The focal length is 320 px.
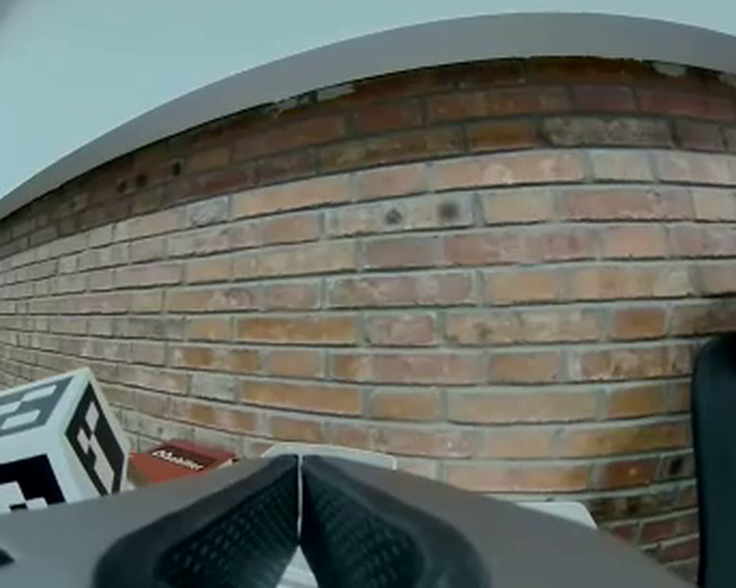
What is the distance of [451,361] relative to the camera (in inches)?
18.81

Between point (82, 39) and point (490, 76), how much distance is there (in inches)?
36.29

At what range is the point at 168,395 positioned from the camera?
58.7 cm

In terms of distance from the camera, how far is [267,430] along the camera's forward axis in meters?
0.54

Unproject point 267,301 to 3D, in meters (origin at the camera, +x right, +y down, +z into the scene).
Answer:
(-0.172, 0.014, 0.537)

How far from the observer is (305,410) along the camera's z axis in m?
0.52

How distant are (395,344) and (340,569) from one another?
41.7 cm

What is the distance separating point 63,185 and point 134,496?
1101mm

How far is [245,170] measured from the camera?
0.54m

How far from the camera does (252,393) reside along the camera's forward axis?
21.43 inches

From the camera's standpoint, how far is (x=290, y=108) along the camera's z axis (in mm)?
523

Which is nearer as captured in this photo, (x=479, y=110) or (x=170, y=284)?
(x=479, y=110)

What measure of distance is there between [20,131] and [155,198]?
56.6 cm

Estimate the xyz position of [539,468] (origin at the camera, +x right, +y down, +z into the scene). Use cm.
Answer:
(26.8, 26.3, 44.9)

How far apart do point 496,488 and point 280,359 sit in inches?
16.06

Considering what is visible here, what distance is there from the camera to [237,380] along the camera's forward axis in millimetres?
550

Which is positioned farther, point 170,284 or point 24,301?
point 24,301

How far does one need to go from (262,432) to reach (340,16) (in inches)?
26.62

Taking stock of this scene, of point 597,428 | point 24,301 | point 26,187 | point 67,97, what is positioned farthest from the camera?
point 24,301

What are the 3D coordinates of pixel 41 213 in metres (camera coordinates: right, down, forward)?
(-1.034, -0.261, 0.706)

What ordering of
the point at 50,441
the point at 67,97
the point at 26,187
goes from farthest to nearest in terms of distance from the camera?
1. the point at 26,187
2. the point at 67,97
3. the point at 50,441

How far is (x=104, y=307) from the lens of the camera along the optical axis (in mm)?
631

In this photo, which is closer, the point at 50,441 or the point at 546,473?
the point at 50,441
